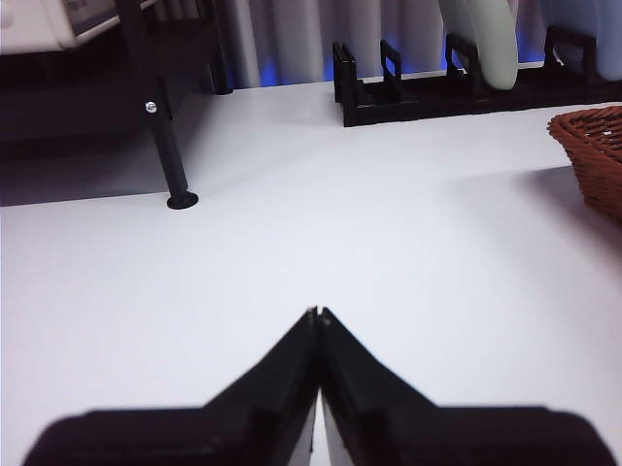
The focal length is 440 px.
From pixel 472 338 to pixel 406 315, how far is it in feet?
0.133

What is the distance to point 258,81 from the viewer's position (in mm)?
743

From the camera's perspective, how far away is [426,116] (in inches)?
22.13

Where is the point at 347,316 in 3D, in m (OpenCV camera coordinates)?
(0.018, 0.053, 0.280)

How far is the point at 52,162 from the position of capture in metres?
0.519

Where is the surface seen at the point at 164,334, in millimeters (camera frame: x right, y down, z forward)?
(-96, 63, 277)

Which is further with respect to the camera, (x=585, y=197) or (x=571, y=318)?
(x=585, y=197)

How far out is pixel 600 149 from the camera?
314 mm

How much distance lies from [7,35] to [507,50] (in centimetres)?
49.2

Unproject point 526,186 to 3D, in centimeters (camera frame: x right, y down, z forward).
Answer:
(18.9, -4.3, 40.3)

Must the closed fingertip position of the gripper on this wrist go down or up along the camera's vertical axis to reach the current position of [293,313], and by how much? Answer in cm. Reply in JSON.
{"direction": "down", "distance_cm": 2.5}

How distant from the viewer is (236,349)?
0.864 ft

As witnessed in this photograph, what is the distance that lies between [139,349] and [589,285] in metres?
0.288

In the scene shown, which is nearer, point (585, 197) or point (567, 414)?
point (567, 414)

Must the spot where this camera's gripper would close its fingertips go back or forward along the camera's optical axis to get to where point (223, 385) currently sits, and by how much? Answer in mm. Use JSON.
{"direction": "forward", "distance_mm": 110}

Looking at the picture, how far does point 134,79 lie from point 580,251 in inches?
14.07

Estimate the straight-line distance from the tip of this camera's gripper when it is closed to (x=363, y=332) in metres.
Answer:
0.143

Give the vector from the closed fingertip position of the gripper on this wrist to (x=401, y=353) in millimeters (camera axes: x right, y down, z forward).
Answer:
(48, 42, 121)

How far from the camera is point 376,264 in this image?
0.322 m

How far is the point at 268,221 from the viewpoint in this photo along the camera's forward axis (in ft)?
1.249

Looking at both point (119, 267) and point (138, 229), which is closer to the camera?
point (119, 267)

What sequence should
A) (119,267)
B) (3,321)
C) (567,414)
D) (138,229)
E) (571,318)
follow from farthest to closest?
(138,229), (119,267), (3,321), (571,318), (567,414)

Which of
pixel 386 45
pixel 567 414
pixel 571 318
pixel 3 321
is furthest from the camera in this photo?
pixel 386 45

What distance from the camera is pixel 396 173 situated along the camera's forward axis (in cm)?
44.3

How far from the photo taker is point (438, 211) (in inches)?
14.85

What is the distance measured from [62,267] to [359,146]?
32.0 centimetres
